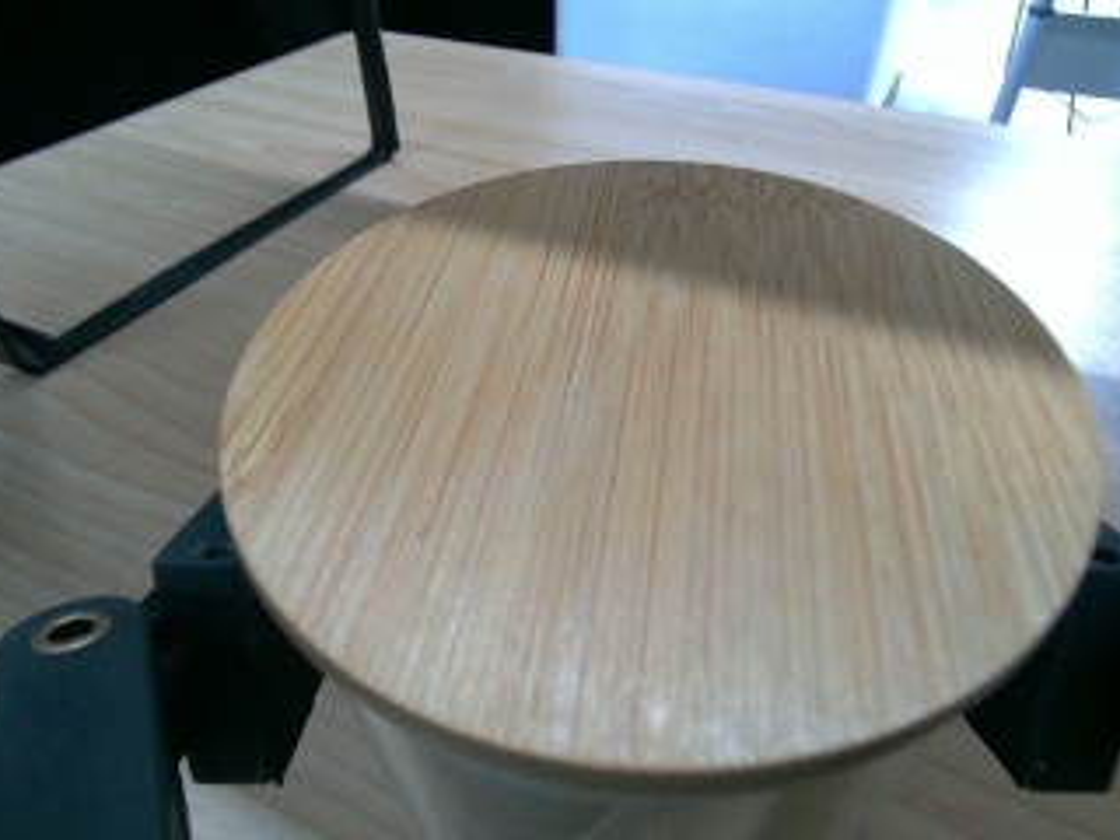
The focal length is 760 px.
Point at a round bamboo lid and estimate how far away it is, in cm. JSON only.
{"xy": [663, 460], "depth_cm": 7.0}
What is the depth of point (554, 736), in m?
0.05
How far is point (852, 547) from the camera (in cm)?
6.2
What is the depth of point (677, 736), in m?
0.05
